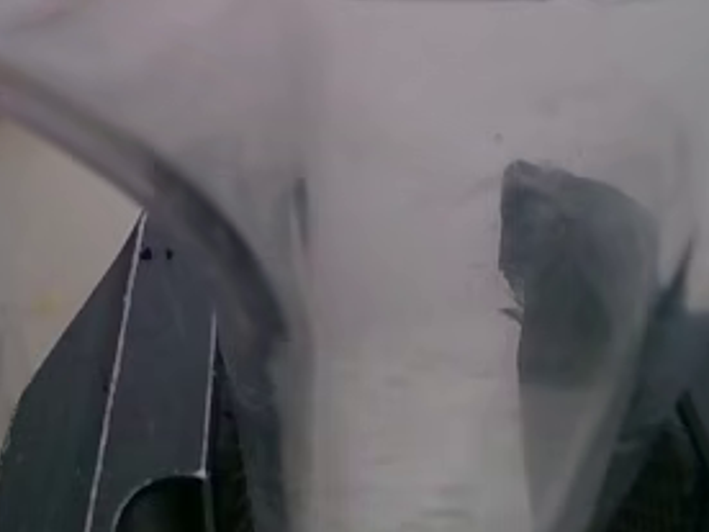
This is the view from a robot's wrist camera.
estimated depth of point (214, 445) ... 66 millimetres
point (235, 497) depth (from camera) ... 68 millimetres
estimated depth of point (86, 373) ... 68 millimetres
